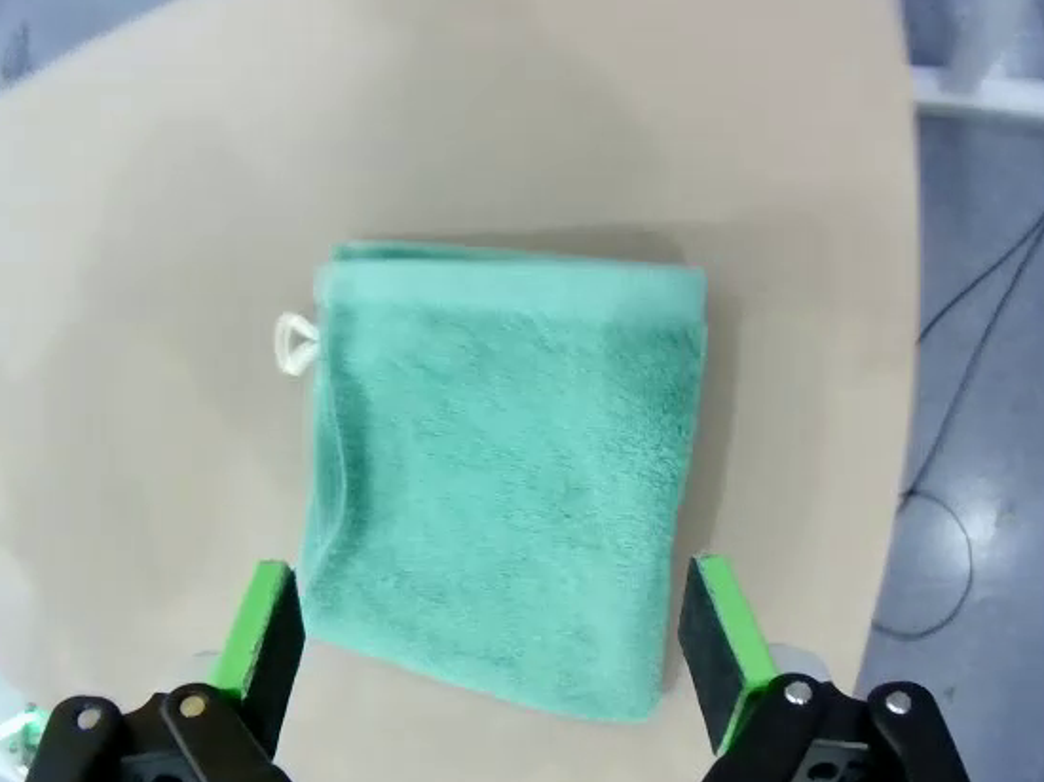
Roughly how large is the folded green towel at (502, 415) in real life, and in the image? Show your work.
Real span ≈ 18.4 cm
Endpoints: (480, 690), (516, 253)
Span in the image = √((516 − 480)² + (690 − 253)²) = 438 px
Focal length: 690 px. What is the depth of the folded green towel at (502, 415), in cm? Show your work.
Depth = focal length × real span / span in the image = 690 × 18.4 / 438 = 29.0 cm
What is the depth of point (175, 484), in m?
0.404
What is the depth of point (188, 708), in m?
0.088
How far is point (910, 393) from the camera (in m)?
0.225
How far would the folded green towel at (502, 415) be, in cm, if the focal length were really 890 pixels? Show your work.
Depth = focal length × real span / span in the image = 890 × 18.4 / 438 = 37.4 cm
